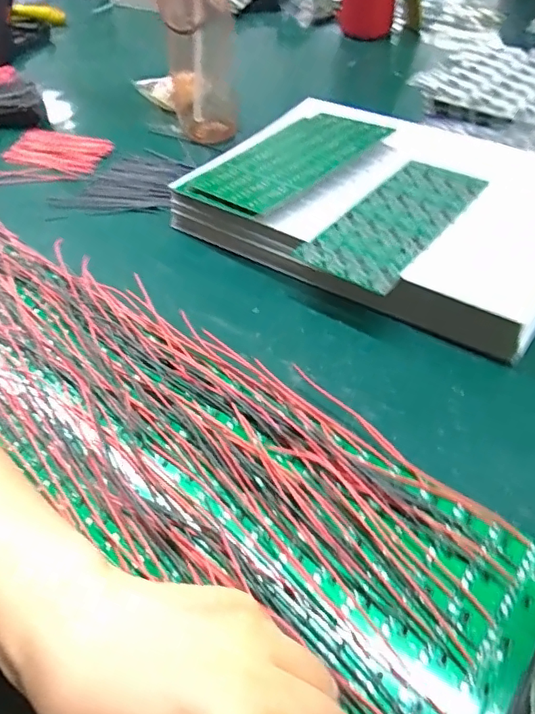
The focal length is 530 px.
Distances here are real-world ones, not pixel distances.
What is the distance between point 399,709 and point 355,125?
1.634ft

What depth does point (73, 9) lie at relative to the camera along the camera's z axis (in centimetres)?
108.5

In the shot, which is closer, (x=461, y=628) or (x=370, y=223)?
(x=461, y=628)

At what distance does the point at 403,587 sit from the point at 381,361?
6.36 inches

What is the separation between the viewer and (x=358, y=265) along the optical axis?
1.292ft

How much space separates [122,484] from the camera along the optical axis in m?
0.311

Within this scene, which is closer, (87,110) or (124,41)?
(124,41)

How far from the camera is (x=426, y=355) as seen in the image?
0.385 meters

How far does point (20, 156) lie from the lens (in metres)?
0.622

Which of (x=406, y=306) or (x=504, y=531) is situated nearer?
(x=504, y=531)

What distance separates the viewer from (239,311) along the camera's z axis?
1.388 ft

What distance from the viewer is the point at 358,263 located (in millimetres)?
396

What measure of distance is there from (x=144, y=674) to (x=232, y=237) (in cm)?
36.7

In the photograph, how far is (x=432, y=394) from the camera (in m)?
0.358

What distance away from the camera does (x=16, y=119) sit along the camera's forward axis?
0.673 metres

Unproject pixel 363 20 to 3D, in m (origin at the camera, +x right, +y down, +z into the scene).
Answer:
(0.157, -0.552, 0.883)

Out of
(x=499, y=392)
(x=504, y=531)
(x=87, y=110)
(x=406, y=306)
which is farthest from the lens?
(x=87, y=110)

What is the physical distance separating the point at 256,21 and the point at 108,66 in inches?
13.23

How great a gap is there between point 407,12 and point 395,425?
771 millimetres

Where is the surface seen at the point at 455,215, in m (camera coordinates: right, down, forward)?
(0.154, -0.116, 0.437)

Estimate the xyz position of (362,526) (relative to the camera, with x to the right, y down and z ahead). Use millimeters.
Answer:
(52, 93, 287)

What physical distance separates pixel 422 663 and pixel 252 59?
40.20 inches

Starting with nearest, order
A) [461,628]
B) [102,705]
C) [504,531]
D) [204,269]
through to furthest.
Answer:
[102,705], [461,628], [504,531], [204,269]
